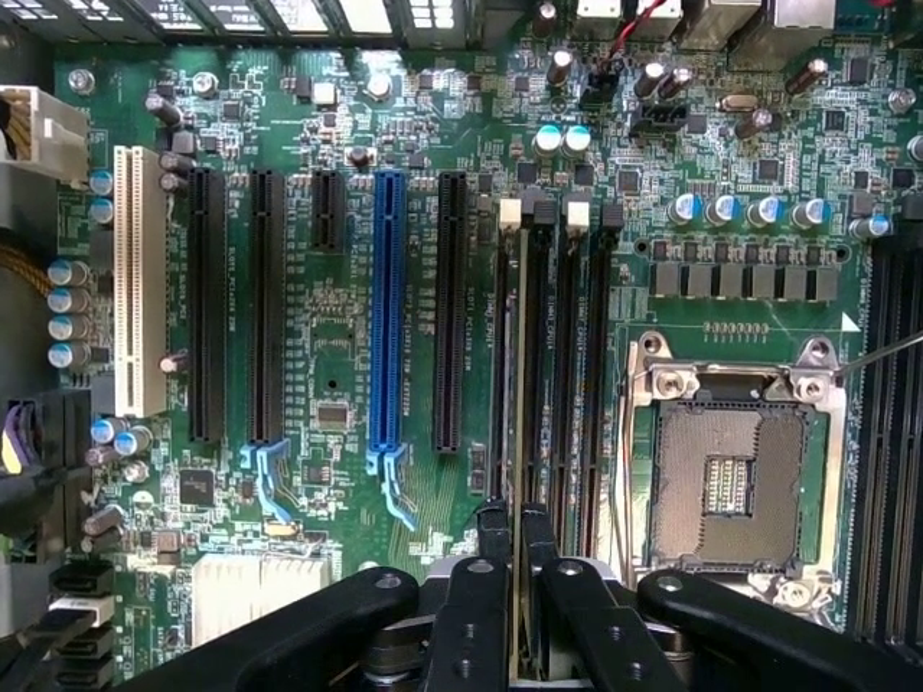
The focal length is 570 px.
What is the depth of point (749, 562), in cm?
19.0
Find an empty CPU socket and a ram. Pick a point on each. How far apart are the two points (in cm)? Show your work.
Empty CPU socket: at (727, 482), depth ≈ 19.0 cm
Ram: at (517, 362), depth ≈ 18.7 cm
Difference across the image ≈ 8.2 cm
Depth difference = 19.0 - 18.7 = 0.3 cm
Straight-line distance = √(difference across the image² + depth difference²) = √(8.2² + 0.3²) = 8.2 cm
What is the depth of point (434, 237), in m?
0.189
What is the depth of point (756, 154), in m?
0.185
